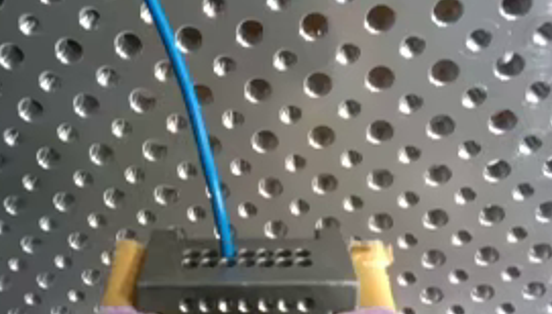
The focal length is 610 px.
between the surface at (37, 219) and the surface at (328, 29) which is further from camera
Tell me briefly.
Answer: The surface at (37, 219) is deeper.
Distance of the surface at (432, 80) from the lens in cm? Round it. Tell me briefly.
Answer: Looks like 20 centimetres.
Find the depth of the surface at (416, 200). I need it in cm. Round it. Tell me briefly.
Answer: Around 23 centimetres.
